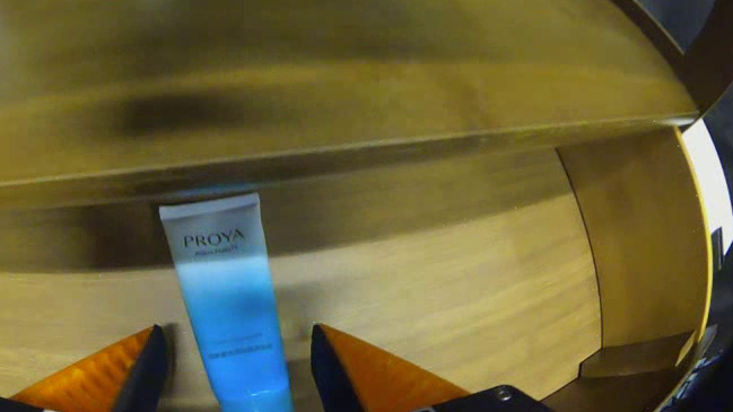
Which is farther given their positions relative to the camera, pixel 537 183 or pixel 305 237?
pixel 537 183

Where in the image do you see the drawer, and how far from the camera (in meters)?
[474, 298], 0.189 meters

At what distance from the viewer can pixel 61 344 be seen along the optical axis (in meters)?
0.116

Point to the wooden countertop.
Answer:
(227,40)

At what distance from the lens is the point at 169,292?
0.142 meters

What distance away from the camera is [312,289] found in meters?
0.164

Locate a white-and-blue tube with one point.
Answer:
(227,304)

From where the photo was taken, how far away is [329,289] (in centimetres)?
16.7

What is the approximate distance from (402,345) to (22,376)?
0.623 feet

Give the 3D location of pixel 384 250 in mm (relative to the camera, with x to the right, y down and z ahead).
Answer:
(10, 24, 180)

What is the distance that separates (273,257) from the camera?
0.163 metres

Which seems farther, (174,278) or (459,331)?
(459,331)

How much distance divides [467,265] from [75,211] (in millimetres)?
201

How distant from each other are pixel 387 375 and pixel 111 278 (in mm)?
126

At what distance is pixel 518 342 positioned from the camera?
0.191 m

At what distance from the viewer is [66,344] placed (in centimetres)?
11.7

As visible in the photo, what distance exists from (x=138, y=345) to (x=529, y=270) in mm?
204

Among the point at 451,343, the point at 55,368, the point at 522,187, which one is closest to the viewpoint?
the point at 55,368

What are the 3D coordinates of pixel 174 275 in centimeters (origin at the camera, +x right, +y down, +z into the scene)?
(-8.2, 3.7, 14.5)

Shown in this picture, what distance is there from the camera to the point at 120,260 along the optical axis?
0.138 m
